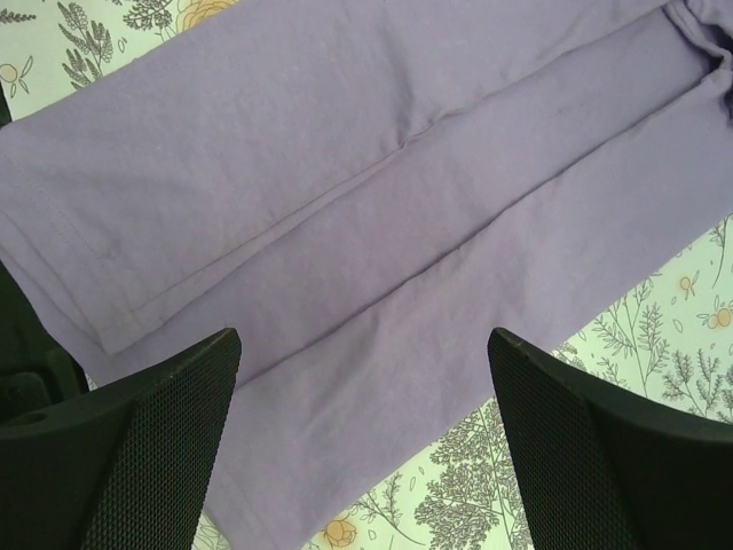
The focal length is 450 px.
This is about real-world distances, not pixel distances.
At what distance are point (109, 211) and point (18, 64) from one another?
0.080 meters

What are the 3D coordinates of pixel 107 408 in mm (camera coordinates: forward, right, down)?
(82, -48, 24)

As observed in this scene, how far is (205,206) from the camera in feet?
0.786

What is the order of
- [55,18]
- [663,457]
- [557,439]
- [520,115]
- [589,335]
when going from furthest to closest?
[589,335], [520,115], [55,18], [557,439], [663,457]

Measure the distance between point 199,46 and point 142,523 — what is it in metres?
0.228

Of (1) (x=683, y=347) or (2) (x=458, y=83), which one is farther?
(1) (x=683, y=347)

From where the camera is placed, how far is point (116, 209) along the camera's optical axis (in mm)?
231

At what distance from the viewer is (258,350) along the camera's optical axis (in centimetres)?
25.1

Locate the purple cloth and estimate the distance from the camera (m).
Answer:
(378,206), 0.259 m

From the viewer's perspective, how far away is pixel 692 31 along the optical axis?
291 millimetres

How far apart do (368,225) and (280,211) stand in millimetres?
50

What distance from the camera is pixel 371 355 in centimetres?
26.4

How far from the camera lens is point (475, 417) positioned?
281mm

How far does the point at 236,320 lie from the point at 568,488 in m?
0.194

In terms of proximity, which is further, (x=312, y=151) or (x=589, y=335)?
(x=589, y=335)

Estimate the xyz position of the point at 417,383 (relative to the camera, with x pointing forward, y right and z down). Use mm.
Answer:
(271, 30, 62)

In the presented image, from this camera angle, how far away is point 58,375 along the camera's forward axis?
23.1 centimetres

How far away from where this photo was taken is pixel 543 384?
104 mm
